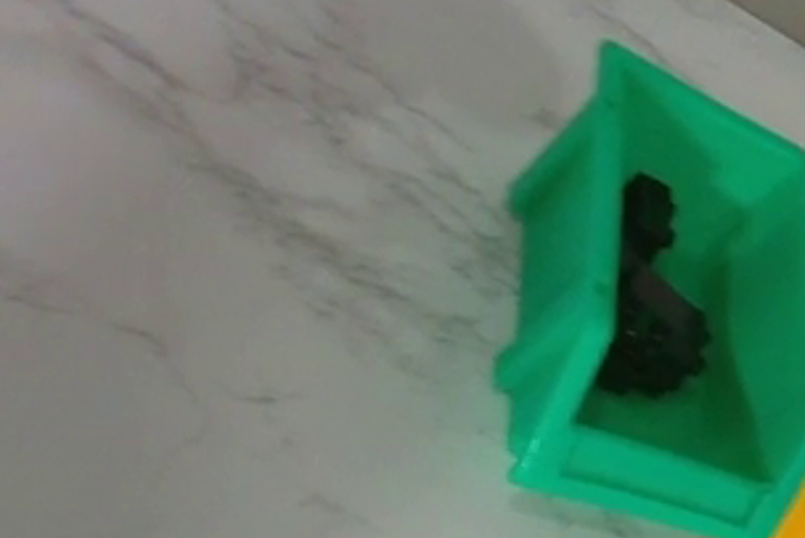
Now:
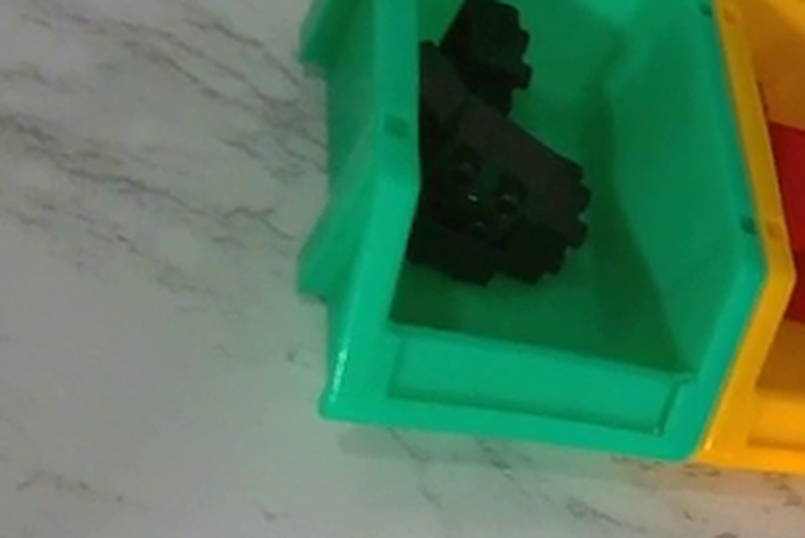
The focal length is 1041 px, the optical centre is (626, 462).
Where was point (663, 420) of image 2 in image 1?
[747, 517]
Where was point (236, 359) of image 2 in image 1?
[446, 429]
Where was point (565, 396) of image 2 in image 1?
[680, 490]
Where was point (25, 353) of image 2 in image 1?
[311, 408]
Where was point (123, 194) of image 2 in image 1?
[380, 299]
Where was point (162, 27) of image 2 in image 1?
[415, 175]
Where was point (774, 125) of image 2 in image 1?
out of view
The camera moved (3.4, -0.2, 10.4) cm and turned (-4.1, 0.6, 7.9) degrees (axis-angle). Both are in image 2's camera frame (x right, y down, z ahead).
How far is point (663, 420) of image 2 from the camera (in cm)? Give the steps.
Match in image 1: (747, 517)
Lens distortion: small
Without the rotation = (747, 517) rotated by (4.1, -0.6, -7.9) degrees = (737, 426)
Parallax in x = 737 - 663 = 74 px
Pixels from centre = 737 - 626 = 111 px
Depth = (focal length × move right - pixels from centre × move ahead) / parallax = (1041 × 3.4 - 111 × 10.4) / 74 = (3539.4 - 1154.4) / 74 = 2385 / 74 = 32.2 cm
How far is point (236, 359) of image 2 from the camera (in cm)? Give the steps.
Match in image 1: (446, 429)
Lens distortion: small
Without the rotation = (446, 429) rotated by (4.1, -0.6, -7.9) degrees = (426, 380)
Parallax in x = 426 - 236 = 190 px
Pixels from centre = 426 - 626 = -200 px
Depth = (focal length × move right - pixels from centre × move ahead) / parallax = (1041 × 3.4 - (-200) × 10.4) / 190 = (3539.4 - (-2080)) / 190 = 5619.4 / 190 = 29.6 cm
